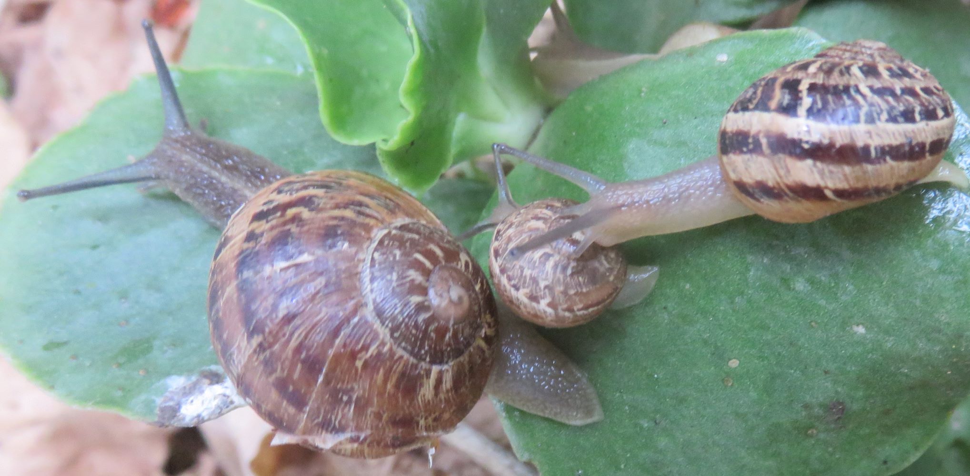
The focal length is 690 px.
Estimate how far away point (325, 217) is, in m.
0.07
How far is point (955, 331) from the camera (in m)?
0.06
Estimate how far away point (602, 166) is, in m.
0.08
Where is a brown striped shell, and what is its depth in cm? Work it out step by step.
Position in the image: (350, 314)
Endpoints: (240, 209), (459, 421)
Apparent size = √((459 - 240)² + (421 - 209)²) = 305 px
Actual size ≈ 3.1 cm
Depth = focal length × actual size / apparent size = 690 × 3.1 / 305 = 7.0 cm
